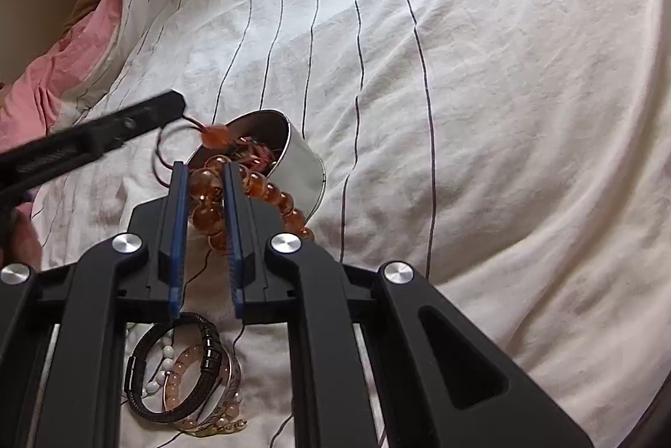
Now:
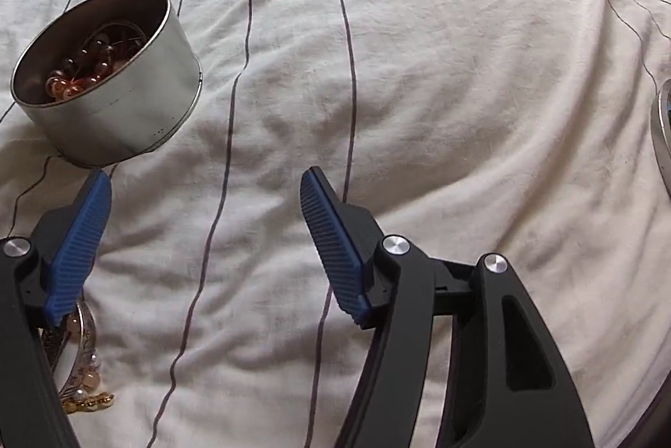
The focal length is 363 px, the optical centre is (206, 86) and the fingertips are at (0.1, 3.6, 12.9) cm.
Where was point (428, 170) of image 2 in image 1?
[493, 236]
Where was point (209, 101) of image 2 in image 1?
[327, 200]
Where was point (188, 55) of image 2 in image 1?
[311, 161]
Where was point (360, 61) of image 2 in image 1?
[440, 150]
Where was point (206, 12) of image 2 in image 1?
[325, 119]
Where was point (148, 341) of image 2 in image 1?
[278, 381]
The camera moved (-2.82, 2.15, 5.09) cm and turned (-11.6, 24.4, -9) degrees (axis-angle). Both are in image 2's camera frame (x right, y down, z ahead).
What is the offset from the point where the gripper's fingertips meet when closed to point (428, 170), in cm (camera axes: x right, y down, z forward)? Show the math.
Match in image 1: (493, 236)
Lens distortion: too large to triangulate
Depth: about 12.3 cm
Right of the camera: about 8.9 cm
Down from the camera: about 3.4 cm
Offset = (right, down, depth) - fingertips = (8.9, 3.4, 12.3) - (0.1, 3.6, 12.9) = (8.8, -0.2, -0.6) cm
Between the fingers? no
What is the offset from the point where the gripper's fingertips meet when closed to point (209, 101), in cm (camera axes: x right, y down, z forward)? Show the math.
Match in image 1: (327, 200)
Lens distortion: too large to triangulate
Depth: about 16.8 cm
Right of the camera = (x - centre x) * depth / focal length = (209 - 206) * 16.8 / 363 = 0.1 cm
Down from the camera = (y - centre y) * depth / focal length = (101 - 86) * 16.8 / 363 = 0.7 cm
Offset = (right, down, depth) - fingertips = (0.1, 0.7, 16.8) - (0.1, 3.6, 12.9) = (0.0, -2.9, 3.9) cm
Between the fingers? no
